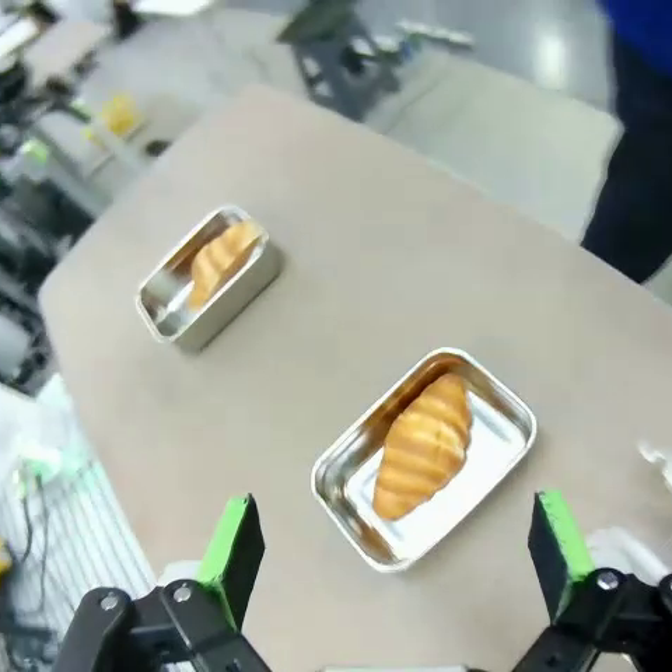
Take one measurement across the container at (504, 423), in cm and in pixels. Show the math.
Physical span ≈ 13.0 cm
Edges: (373, 406), (471, 510)
Span in the image = √((471 − 373)² + (510 − 406)²) = 143 px
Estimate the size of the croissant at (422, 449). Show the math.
Physical span ≈ 11.9 cm
Edges: (374, 498), (467, 405)
Span in the image = √((467 − 374)² + (498 − 405)²) = 132 px
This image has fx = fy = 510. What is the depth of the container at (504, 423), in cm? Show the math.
Depth = focal length × physical span ÷ span in the image = 510 × 13.0 ÷ 143 = 46.4 cm
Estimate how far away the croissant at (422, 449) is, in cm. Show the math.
Depth = focal length × physical span ÷ span in the image = 510 × 11.9 ÷ 132 = 46.0 cm
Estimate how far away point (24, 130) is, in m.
0.521
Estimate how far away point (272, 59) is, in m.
2.556
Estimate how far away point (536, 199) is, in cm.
161.4
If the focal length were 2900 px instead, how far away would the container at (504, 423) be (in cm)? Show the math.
Depth = focal length × physical span ÷ span in the image = 2900 × 13.0 ÷ 143 = 263.6 cm
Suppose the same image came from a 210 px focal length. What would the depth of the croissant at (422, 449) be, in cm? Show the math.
Depth = focal length × physical span ÷ span in the image = 210 × 11.9 ÷ 132 = 18.9 cm
